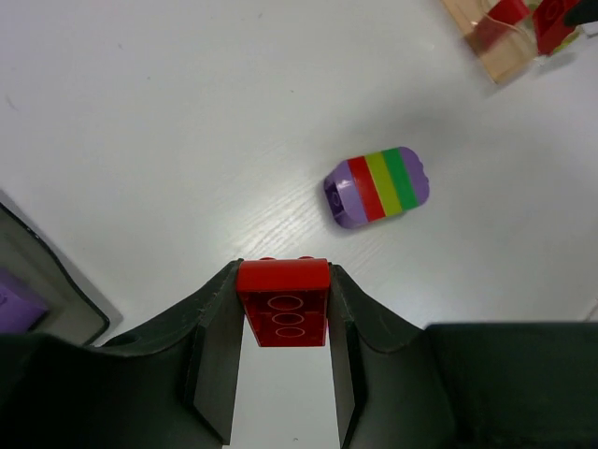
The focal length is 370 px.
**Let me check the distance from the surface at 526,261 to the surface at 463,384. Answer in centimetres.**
45.5 centimetres

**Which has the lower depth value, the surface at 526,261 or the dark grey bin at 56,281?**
The dark grey bin at 56,281

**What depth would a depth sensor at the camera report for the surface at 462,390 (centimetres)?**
3.1 centimetres

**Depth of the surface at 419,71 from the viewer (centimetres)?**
42.9 centimetres

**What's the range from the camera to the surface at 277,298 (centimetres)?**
13.0 centimetres

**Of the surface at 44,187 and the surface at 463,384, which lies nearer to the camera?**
The surface at 463,384

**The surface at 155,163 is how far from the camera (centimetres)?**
33.4 centimetres

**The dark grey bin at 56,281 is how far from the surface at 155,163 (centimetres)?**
12.8 centimetres

